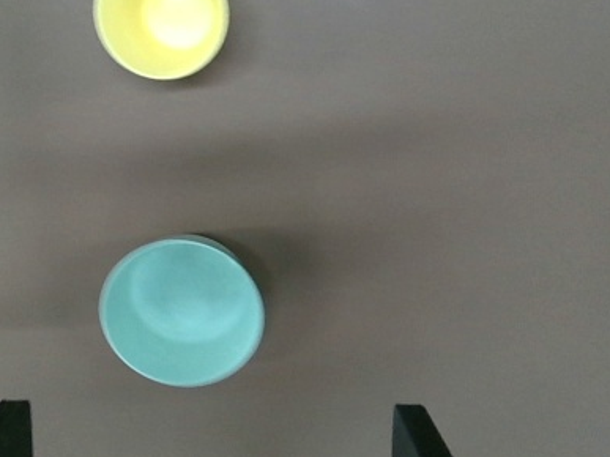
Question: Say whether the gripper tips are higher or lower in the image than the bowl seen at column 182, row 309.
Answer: Lower.

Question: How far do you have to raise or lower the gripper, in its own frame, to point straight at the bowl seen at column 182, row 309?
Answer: Down by 6.4 cm.

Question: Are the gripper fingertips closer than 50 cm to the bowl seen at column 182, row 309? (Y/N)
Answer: Y.

